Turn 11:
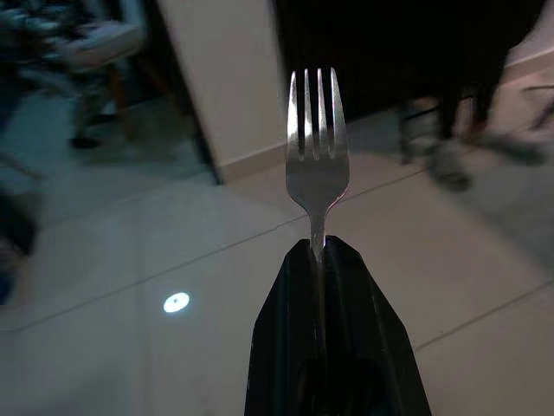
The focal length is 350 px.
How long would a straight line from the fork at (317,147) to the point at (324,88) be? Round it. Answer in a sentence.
The distance of the fork at (317,147) from the point at (324,88) is about 3 cm.
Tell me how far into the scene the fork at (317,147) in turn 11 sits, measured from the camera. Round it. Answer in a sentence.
The range from the camera to the fork at (317,147) in turn 11 is 12 cm.
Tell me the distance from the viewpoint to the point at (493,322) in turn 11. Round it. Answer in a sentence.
The distance between the lens and the point at (493,322) in turn 11 is 84 cm.
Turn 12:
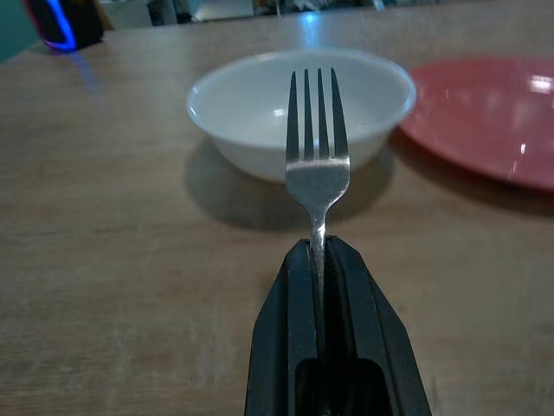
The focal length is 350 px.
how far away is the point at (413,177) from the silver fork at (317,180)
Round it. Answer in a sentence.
The real-world distance between the silver fork at (317,180) and the point at (413,177) is approximately 13 cm.
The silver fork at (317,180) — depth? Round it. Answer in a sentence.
Seen from the camera, the silver fork at (317,180) lies at a depth of 12 cm.
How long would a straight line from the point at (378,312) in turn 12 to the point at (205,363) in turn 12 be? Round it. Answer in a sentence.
The Euclidean distance from the point at (378,312) in turn 12 to the point at (205,363) in turn 12 measures 10 cm.
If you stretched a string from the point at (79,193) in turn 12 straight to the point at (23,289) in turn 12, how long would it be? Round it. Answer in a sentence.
As the crow flies, the point at (79,193) in turn 12 to the point at (23,289) in turn 12 is 8 cm.
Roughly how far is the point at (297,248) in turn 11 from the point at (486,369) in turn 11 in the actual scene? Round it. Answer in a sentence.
The segment joining the point at (297,248) in turn 11 and the point at (486,369) in turn 11 has a length of 90 cm.
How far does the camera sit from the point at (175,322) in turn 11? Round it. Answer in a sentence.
The distance between the camera and the point at (175,322) in turn 11 comes out to 95 cm.
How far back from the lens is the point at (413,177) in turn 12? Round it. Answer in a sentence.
Relative to the camera, the point at (413,177) in turn 12 sits at a depth of 23 cm.
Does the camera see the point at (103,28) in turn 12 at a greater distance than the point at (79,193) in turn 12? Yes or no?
Yes.
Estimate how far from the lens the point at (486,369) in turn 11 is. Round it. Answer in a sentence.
In camera coordinates, the point at (486,369) in turn 11 has a depth of 78 cm.
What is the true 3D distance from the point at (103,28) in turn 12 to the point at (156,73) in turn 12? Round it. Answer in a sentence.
A straight line from the point at (103,28) in turn 12 to the point at (156,73) in turn 12 would be 23 cm long.
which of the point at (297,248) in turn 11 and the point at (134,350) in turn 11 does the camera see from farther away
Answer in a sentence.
Looking at the point at (297,248) in turn 11 and the point at (134,350) in turn 11, the one further back is the point at (134,350) in turn 11.
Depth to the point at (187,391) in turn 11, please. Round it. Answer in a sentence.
The distance from the camera to the point at (187,391) in turn 11 is 83 cm.
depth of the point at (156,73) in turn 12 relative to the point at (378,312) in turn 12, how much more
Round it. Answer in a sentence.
The depth of the point at (156,73) in turn 12 exceeds that of the point at (378,312) in turn 12 by 36 cm.
